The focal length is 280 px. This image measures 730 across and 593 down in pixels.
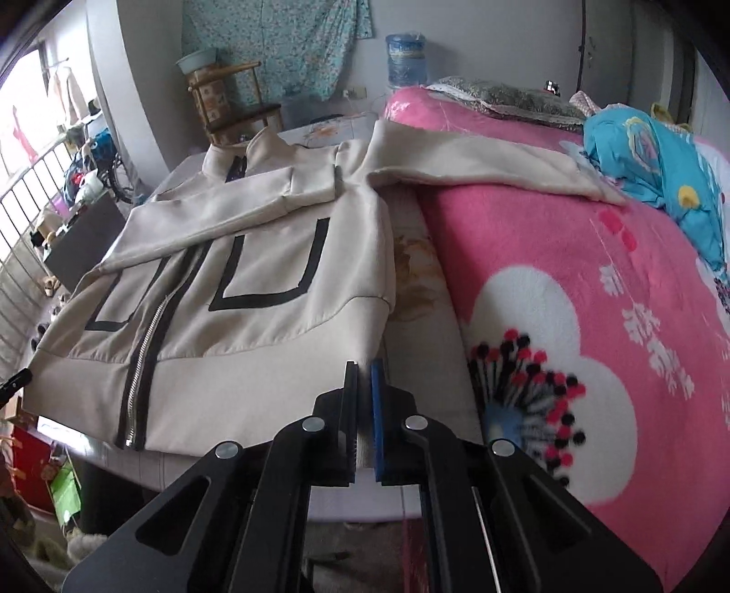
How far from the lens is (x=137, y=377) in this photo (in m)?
0.20

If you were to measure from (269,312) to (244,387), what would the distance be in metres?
0.07

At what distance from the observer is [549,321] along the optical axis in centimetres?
17.8

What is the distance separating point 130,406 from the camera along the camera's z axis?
0.18 m

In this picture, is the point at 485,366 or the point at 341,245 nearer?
the point at 485,366

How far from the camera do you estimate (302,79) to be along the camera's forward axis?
1445 mm

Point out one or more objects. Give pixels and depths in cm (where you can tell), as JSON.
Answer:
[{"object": "blue garment", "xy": [657, 155]}, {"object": "pink blanket", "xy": [593, 292], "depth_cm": 18.4}]

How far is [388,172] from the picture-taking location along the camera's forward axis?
0.31 m

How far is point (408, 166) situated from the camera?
0.33 metres

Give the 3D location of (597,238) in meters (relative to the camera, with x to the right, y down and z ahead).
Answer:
(0.266, -0.072, 0.228)

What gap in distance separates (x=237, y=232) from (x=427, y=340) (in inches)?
10.32

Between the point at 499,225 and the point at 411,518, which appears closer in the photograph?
the point at 411,518

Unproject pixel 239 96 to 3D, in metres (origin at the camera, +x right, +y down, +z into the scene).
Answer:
(-0.869, -1.455, 1.464)

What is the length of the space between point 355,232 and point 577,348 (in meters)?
0.21

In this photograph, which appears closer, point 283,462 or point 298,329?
point 283,462

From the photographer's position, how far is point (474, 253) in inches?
9.56

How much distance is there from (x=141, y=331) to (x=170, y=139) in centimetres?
180.5

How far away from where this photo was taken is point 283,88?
146.4cm
